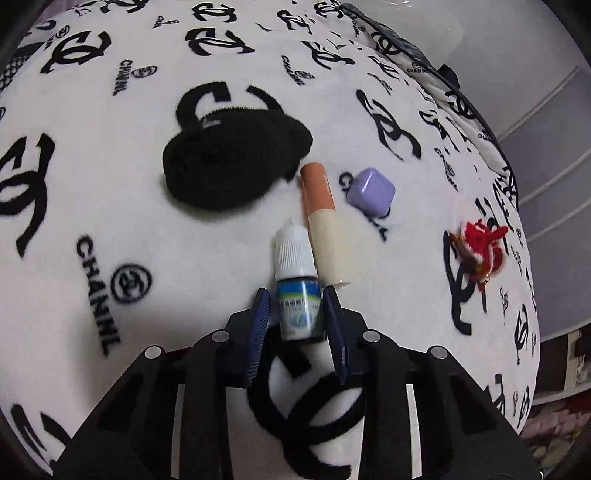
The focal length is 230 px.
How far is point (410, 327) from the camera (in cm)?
14.0
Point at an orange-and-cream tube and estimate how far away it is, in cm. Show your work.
Position in the image: (325, 225)
Opposite edges: (309, 227), (340, 221)
Apparent span = √((340 - 309)² + (227 - 221)²) = 32 px
True span ≈ 1.9 cm
Distance = focal length · true span / apparent span = 230 · 1.9 / 32 = 13.7 cm
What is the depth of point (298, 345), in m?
0.110
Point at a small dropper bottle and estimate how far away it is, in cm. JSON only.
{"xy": [297, 281], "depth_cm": 11.1}
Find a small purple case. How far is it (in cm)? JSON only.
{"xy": [371, 192], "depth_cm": 15.5}
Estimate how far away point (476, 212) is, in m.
0.258
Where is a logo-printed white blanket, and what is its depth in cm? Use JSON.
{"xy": [111, 192], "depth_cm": 9.6}
